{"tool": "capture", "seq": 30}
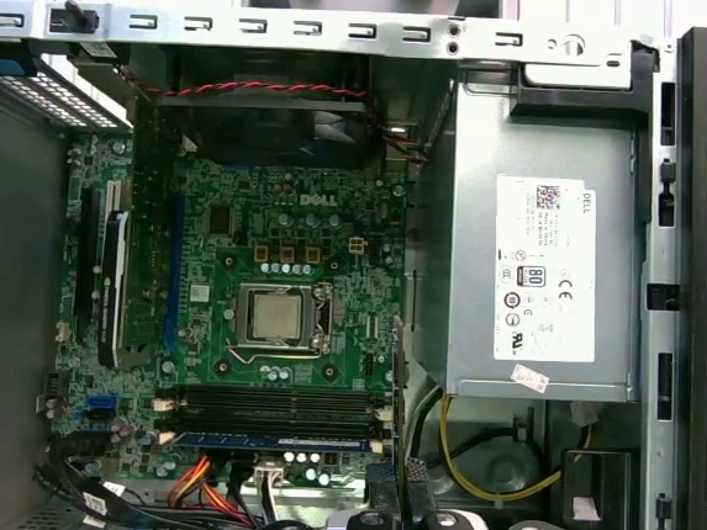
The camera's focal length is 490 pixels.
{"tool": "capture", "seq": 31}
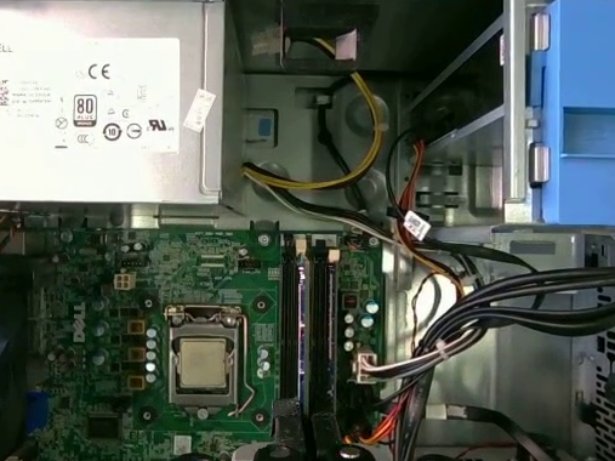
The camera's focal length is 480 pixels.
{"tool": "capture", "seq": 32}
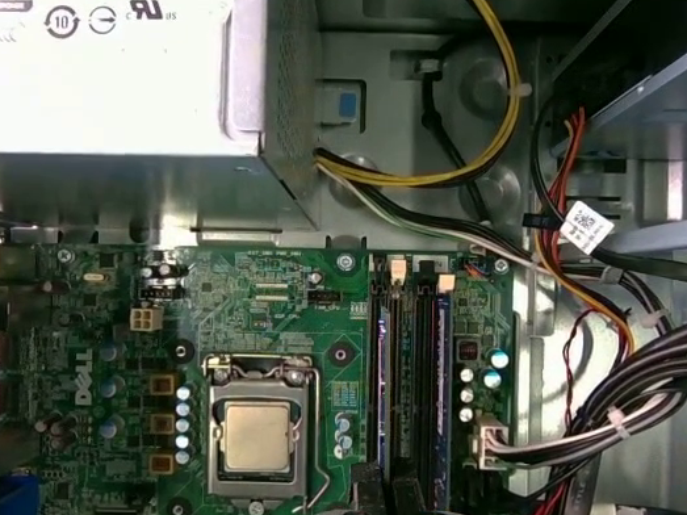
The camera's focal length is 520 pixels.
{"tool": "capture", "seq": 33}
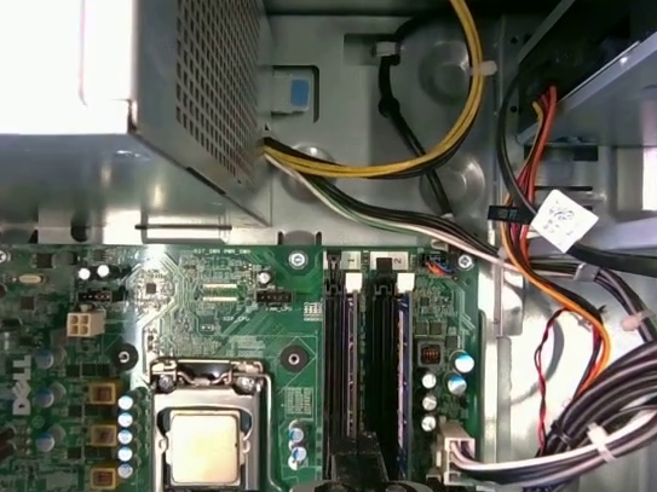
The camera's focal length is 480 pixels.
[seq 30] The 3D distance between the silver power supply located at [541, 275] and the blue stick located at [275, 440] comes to 20.9 cm.
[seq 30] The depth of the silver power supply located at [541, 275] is 20.4 cm.
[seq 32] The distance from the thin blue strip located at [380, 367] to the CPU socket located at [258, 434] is 6.3 cm.
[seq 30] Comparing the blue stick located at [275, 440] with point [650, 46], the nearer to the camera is point [650, 46].
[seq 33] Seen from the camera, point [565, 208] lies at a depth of 12.7 cm.
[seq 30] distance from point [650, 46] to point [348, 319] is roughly 23.1 cm
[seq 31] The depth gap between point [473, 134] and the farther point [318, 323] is 8.1 cm.
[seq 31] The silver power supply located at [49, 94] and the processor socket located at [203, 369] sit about 19.8 cm from each other.
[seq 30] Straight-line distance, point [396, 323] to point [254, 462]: 13.4 cm.
